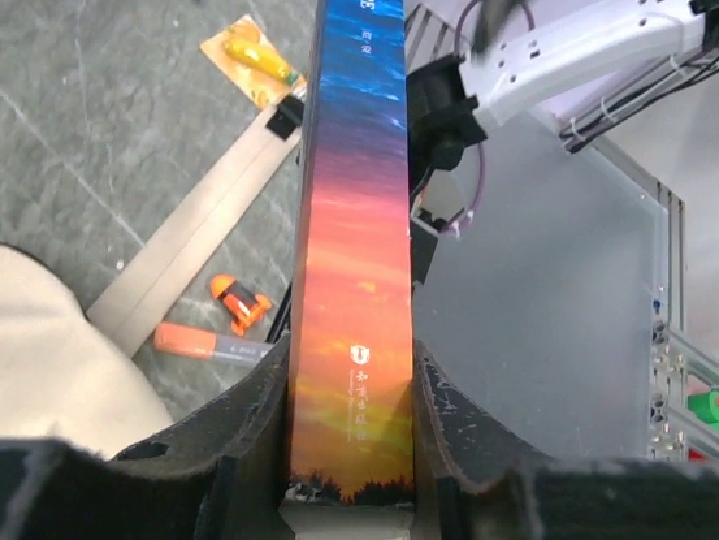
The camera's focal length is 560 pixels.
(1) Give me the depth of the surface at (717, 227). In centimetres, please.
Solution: 121.0
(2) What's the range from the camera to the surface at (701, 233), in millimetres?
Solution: 1235
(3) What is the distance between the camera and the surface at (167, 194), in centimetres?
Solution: 50.2
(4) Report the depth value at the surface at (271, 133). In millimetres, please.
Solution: 579
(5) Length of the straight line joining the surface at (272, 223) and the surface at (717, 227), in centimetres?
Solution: 110.4
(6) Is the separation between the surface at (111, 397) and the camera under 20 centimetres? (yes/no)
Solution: No.
